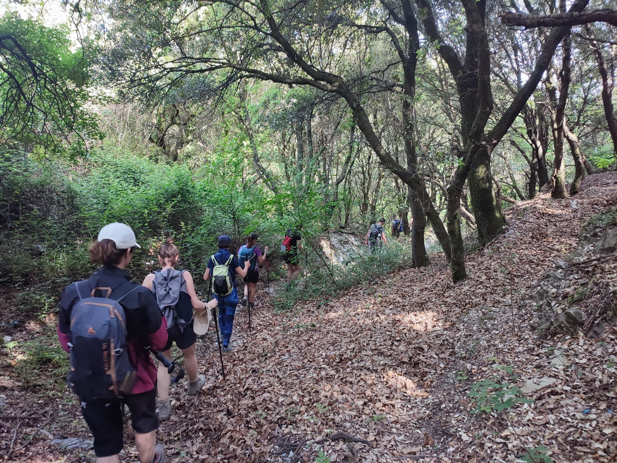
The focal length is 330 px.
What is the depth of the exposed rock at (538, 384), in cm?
324.0
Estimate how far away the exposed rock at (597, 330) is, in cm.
358.8
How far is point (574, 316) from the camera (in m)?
3.836
